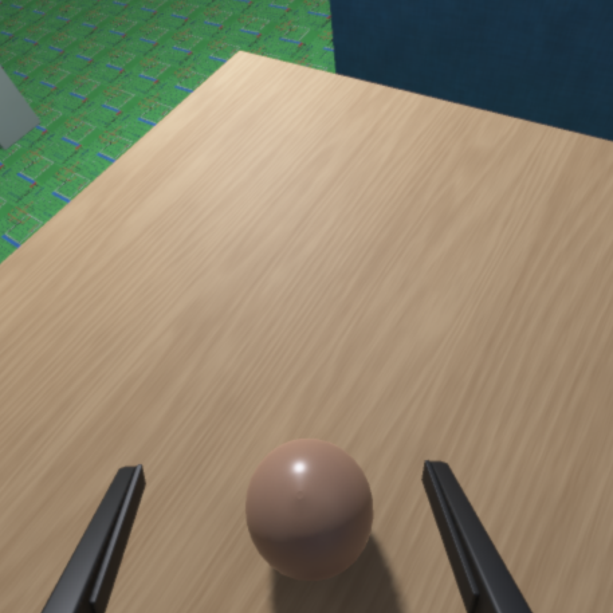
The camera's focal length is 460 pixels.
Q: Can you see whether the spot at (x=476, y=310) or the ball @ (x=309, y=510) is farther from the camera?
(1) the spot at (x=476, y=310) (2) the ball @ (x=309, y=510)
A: (1)
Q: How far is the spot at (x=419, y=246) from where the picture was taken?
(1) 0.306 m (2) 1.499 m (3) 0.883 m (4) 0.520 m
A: (1)
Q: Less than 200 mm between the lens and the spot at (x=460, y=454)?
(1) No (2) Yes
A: (1)
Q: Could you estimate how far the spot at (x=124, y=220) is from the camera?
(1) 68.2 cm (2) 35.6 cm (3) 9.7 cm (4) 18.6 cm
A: (2)
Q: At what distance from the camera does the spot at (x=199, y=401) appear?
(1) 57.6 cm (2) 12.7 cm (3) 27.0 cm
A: (3)
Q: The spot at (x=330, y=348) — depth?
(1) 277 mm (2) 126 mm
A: (1)
